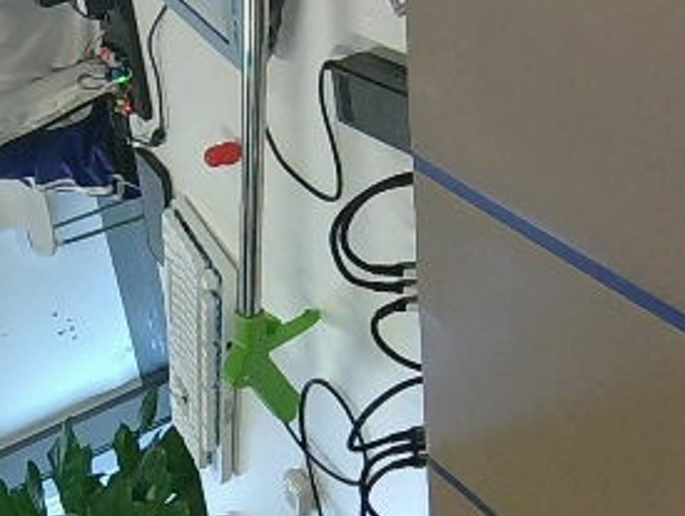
| closer to viewer point x=404, y=307 vs point x=178, y=18 | Point x=404, y=307. |
| closer to viewer point x=222, y=150 vs point x=464, y=497 | Point x=464, y=497. |
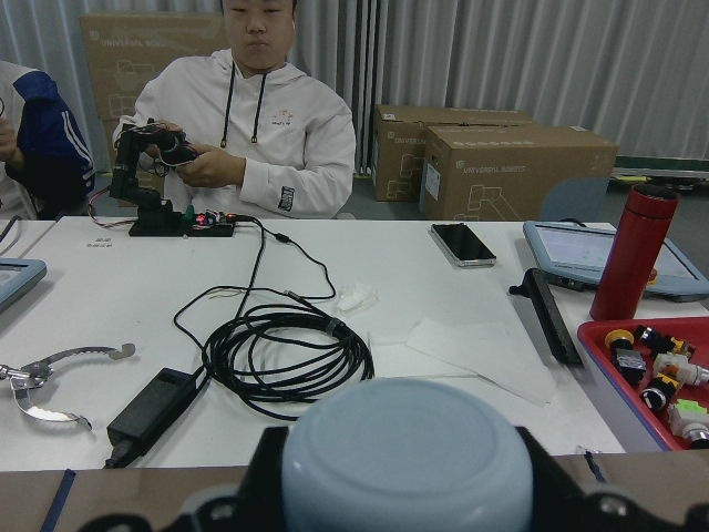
| closer to viewer point x=361, y=351 vs point x=356, y=246 | Point x=361, y=351. |
| closer to viewer point x=671, y=74 vs point x=172, y=412 | Point x=172, y=412. |
